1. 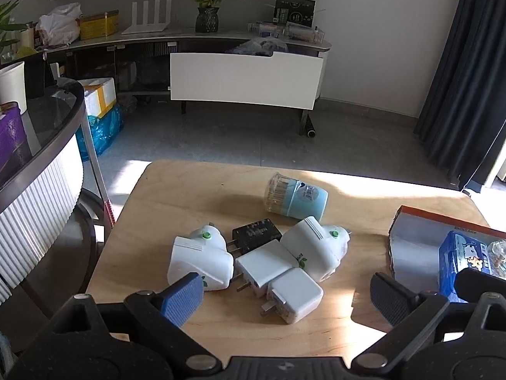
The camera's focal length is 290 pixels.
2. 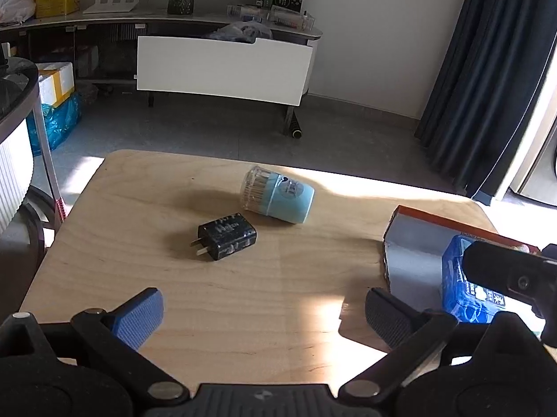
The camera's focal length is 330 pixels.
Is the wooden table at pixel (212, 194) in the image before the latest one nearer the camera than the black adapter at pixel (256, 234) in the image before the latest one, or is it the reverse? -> the black adapter
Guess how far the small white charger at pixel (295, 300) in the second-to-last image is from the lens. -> 23.8 centimetres
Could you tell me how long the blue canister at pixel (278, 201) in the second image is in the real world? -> 7.0 centimetres
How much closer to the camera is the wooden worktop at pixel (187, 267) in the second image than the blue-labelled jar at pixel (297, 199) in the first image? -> 4.3 centimetres
